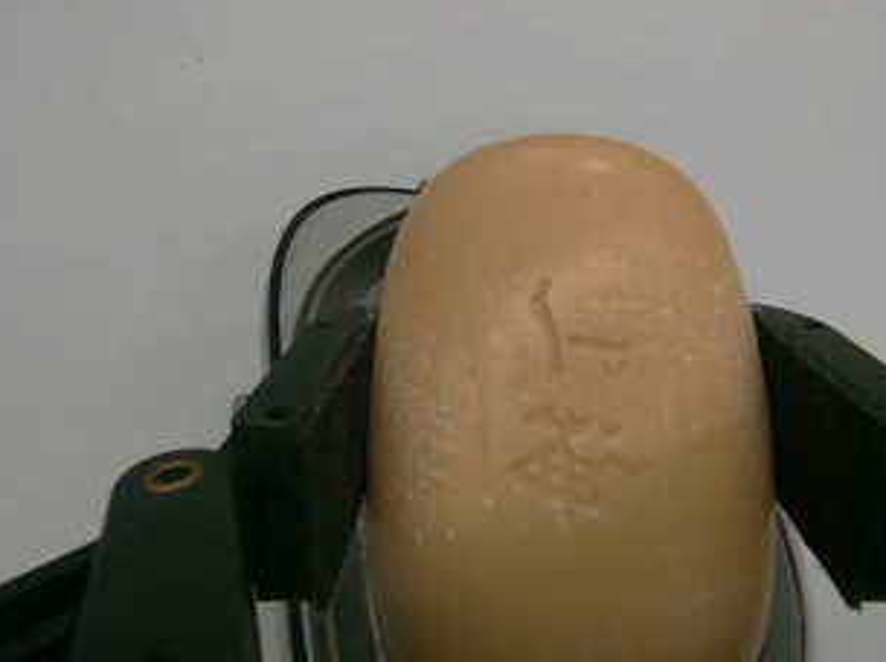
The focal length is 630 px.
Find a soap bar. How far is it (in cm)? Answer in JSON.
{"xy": [567, 492], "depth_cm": 7.2}
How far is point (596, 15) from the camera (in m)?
0.257
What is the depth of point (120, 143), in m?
0.214
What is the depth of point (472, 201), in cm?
9.0
